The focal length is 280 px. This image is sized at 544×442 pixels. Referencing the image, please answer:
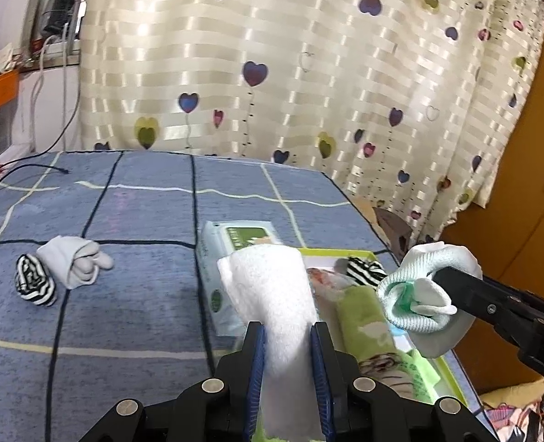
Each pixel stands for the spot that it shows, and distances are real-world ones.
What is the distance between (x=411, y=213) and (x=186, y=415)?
3.586ft

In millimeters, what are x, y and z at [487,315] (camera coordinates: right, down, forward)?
(106, 43, 104)

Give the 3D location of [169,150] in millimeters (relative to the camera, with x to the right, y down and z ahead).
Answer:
(-234, -165, 605)

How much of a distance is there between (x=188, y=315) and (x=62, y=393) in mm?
161

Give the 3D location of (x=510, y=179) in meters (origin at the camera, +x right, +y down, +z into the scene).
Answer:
(0.855, -0.187, 0.749)

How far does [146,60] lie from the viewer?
495 mm

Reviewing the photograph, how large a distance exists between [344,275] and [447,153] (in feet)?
2.468

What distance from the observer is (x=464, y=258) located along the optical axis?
0.433 feet

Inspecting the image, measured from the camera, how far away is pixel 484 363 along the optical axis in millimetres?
741

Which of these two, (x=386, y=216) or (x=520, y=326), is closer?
(x=520, y=326)

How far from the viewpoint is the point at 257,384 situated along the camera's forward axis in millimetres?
83

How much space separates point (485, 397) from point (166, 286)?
1.036m

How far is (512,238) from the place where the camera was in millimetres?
733

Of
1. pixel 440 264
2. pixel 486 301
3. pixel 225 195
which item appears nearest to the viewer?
pixel 486 301

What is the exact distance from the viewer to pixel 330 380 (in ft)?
0.243

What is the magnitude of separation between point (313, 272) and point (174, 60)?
51.4cm

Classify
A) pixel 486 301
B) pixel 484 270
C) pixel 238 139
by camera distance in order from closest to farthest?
pixel 486 301 < pixel 238 139 < pixel 484 270

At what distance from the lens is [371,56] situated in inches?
23.77

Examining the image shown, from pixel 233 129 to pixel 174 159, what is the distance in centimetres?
20.0

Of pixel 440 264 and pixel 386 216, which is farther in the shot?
pixel 386 216

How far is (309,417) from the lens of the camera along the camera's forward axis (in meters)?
0.095

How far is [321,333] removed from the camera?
0.341 ft
